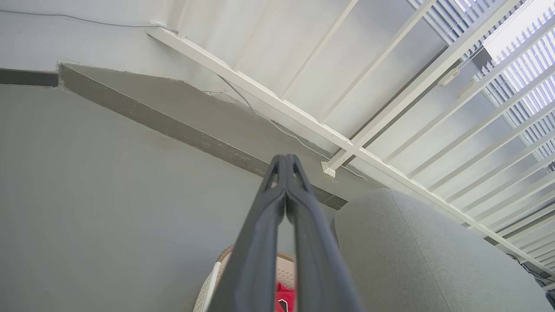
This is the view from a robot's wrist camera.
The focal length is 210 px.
camera depth of the surface at column 413, row 209 (inches): 23.0
the surface at column 122, row 149 z distance from camera (inches): 22.6
true distance the surface at column 409, row 120 to the surface at column 413, row 209 (inches): 24.4
the surface at column 91, row 99 farther than the surface at column 100, row 243 by (inches): 8.0
